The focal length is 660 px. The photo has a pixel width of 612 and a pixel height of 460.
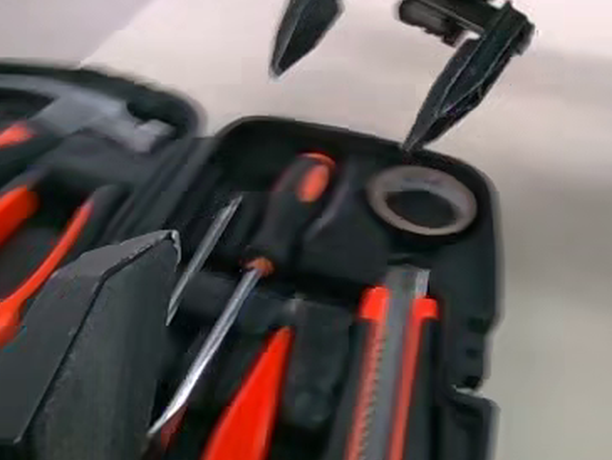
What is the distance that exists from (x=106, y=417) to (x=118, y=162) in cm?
25.5

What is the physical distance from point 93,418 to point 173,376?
169 mm

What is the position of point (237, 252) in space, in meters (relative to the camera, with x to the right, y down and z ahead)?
(-0.028, 0.009, 0.280)

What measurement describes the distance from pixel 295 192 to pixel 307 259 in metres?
0.041

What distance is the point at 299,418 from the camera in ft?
0.737

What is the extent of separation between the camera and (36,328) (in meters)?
0.071

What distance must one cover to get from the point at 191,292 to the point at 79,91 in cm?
15.6

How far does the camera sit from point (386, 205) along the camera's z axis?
12.10 inches

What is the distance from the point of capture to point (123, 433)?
7.9 cm

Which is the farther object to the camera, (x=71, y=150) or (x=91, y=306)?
(x=71, y=150)

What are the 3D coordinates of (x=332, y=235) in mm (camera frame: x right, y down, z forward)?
(12, 2, 290)

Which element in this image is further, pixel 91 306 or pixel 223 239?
pixel 223 239

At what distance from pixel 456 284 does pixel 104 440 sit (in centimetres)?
21.8

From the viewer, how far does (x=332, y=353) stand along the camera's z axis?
0.797 ft

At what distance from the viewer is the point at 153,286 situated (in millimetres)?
93

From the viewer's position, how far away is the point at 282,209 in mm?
296

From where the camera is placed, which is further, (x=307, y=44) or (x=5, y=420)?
(x=307, y=44)

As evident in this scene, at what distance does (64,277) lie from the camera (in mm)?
79

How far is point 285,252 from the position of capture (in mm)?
281

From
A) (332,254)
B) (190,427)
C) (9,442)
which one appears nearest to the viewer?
(9,442)

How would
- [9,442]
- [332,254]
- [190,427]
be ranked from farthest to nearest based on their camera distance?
1. [332,254]
2. [190,427]
3. [9,442]

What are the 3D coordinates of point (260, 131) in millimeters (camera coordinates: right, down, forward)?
(-23, -51, 343)

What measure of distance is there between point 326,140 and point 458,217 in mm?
80
